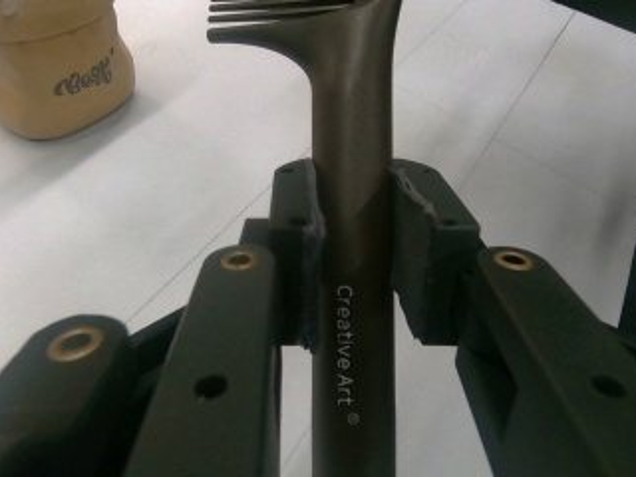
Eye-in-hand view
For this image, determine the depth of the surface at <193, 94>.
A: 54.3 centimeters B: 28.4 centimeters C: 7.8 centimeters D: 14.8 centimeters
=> B: 28.4 centimeters
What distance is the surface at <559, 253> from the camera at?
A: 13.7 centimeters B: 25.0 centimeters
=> B: 25.0 centimeters
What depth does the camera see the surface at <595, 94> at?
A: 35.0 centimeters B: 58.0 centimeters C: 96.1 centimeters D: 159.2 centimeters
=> A: 35.0 centimeters
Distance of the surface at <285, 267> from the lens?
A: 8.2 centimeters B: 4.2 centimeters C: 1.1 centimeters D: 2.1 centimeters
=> A: 8.2 centimeters
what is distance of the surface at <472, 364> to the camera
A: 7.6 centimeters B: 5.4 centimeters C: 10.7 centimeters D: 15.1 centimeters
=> A: 7.6 centimeters
